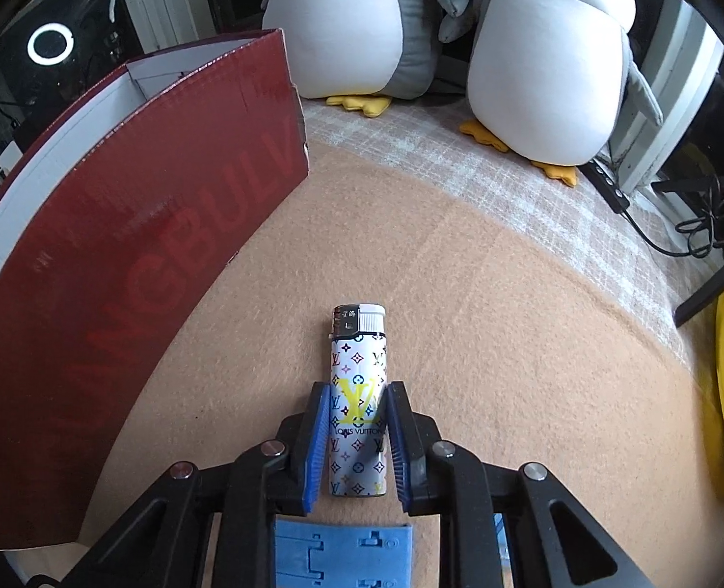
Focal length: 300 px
Find the distance between point [333, 312] and the camera. Tell me briefly.
Answer: 5.2 in, roughly.
Tell me the distance from the viewpoint to point [218, 294]. Tell me briefly.
Answer: It's roughly 6.0 in from the lens.
distance from camera to point [532, 118]? Tell me briefly.
Answer: Approximately 6.3 in.
is point [528, 80] closer than 3 in to the camera
Reply YES or NO.
Answer: NO.
